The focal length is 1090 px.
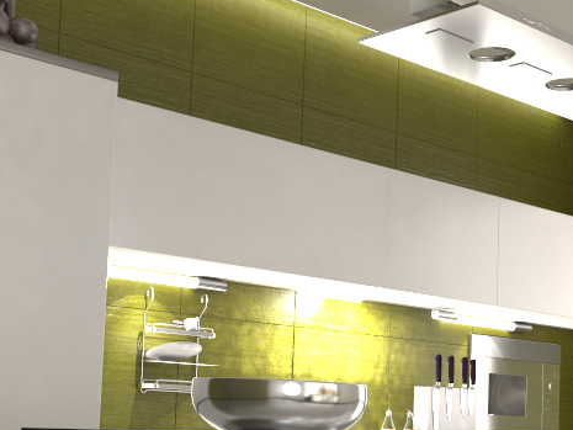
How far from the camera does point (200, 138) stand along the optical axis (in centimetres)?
335

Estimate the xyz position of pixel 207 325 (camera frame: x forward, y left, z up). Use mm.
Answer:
(3713, 270, -379)

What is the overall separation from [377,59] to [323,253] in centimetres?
111

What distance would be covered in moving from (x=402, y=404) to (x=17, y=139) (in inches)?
84.9

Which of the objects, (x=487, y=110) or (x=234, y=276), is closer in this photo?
(x=234, y=276)

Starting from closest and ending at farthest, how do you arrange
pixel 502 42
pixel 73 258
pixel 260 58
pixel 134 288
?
pixel 502 42 < pixel 73 258 < pixel 134 288 < pixel 260 58

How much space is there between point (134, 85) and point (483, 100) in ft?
6.12

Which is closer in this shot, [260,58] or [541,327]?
[260,58]

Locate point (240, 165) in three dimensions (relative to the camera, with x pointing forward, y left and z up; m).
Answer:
(3.45, 0.14, 0.15)

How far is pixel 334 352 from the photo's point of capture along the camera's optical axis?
13.5 ft

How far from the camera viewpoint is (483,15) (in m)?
2.24

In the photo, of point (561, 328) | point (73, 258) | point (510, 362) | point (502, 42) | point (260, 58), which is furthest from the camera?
point (561, 328)

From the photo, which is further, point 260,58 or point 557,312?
point 557,312

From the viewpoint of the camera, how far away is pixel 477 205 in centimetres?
425

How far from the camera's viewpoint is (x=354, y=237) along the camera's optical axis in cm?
377

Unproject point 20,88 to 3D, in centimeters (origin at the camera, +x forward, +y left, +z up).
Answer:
(280, 68, 32)

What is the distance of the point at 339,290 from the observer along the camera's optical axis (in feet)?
12.9

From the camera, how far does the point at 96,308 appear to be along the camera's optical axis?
2.88 m

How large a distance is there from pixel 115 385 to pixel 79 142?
905mm

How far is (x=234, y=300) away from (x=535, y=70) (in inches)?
62.4

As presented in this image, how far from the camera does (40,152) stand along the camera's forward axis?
282cm

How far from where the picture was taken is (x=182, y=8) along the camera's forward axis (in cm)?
380

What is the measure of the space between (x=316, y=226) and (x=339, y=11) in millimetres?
927
